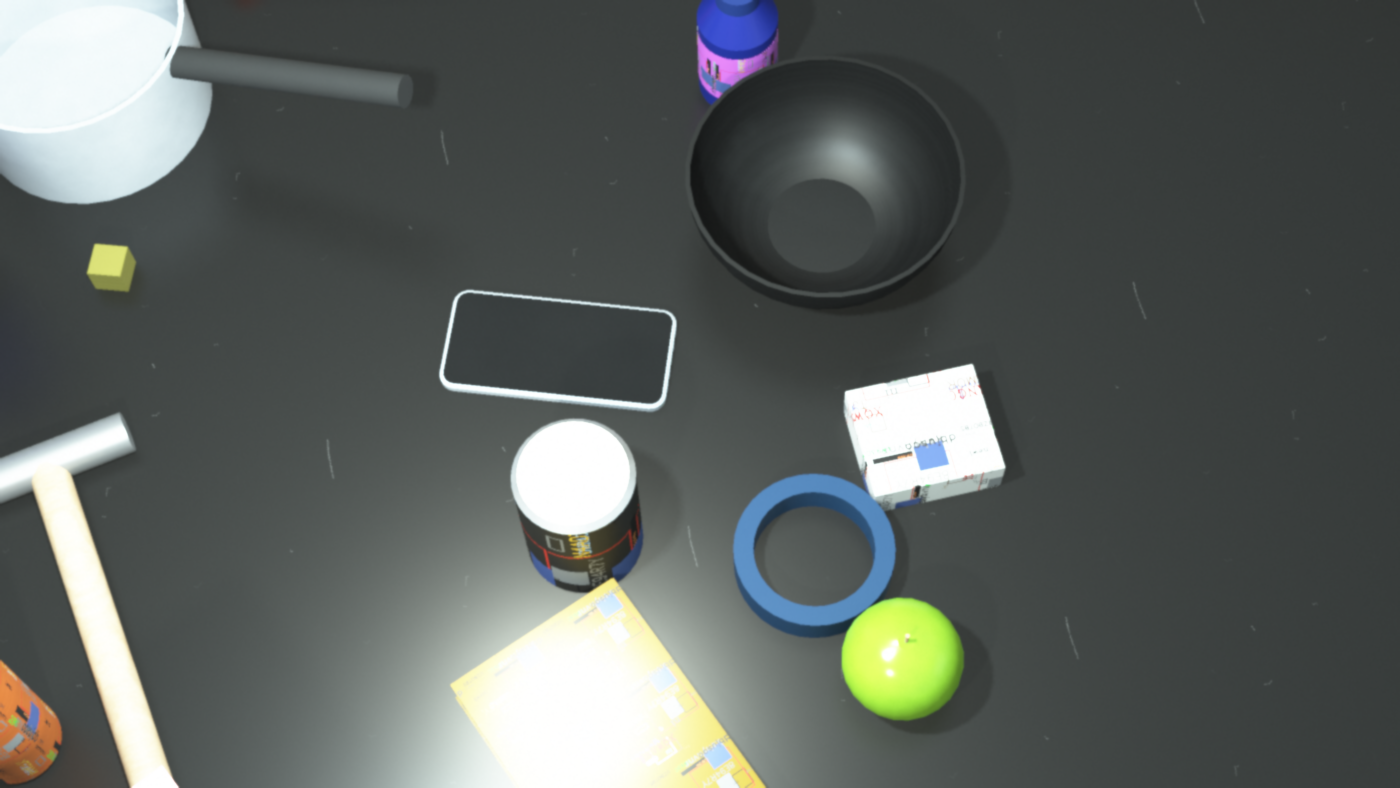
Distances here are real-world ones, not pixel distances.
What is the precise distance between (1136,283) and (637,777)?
0.475 m

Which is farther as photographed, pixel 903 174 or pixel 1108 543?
pixel 903 174

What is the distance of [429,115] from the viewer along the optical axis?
1.485 metres

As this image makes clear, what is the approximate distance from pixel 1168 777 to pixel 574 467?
40.4 centimetres

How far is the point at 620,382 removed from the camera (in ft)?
4.546

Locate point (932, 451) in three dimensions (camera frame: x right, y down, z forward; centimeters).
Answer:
(14.7, 3.6, 133.6)

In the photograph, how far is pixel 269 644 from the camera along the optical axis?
4.339 ft

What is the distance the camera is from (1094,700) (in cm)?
129.7

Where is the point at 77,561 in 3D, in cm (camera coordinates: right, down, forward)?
(-38.8, 10.4, 132.1)

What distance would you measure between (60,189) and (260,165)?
13.5 centimetres

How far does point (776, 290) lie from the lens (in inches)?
52.89

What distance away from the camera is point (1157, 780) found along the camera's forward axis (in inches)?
50.22

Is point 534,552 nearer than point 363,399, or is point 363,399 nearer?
point 534,552

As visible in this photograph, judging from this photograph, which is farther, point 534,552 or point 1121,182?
point 1121,182

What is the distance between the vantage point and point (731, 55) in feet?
4.648

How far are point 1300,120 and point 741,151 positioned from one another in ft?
1.282

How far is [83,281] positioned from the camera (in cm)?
143.4
